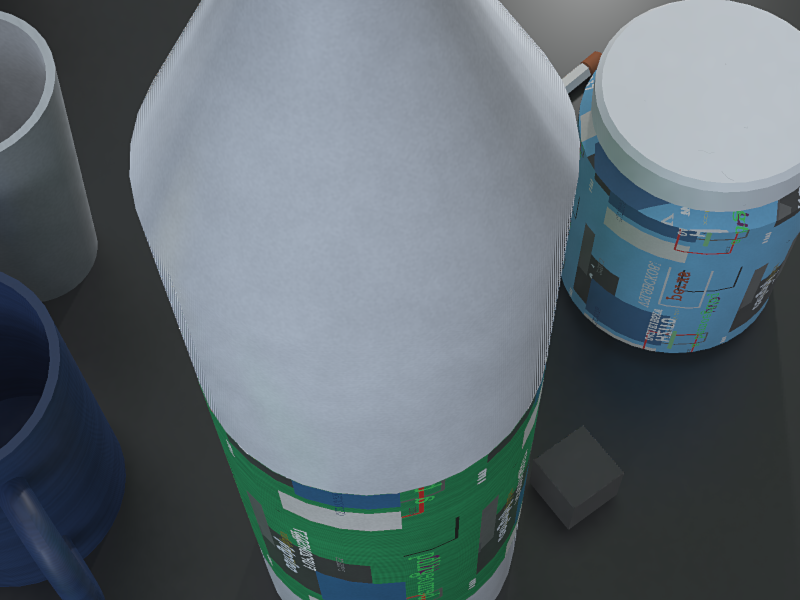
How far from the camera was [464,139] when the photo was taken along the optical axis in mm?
221

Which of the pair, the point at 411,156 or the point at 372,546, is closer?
the point at 411,156

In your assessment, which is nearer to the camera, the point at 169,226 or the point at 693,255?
the point at 169,226

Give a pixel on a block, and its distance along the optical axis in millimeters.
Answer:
(575, 476), 445 millimeters

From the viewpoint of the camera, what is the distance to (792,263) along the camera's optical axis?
1.669 feet

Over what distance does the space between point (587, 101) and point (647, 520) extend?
148mm

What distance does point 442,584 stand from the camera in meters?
0.378

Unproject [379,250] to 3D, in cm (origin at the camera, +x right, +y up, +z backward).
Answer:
(-0.4, 0.8, -22.5)

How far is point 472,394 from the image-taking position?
10.64 inches

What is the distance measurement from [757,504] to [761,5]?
23.0cm

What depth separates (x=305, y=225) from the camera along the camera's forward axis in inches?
8.76

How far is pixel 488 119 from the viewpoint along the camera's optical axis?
0.224 meters

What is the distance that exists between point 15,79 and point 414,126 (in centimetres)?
29.0

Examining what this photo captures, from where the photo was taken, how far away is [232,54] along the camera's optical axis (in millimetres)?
214

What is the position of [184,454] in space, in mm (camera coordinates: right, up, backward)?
(-78, -56, -476)

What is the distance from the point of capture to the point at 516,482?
0.355 m

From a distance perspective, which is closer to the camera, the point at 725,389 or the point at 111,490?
the point at 111,490

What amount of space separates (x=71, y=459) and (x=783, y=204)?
0.237 meters
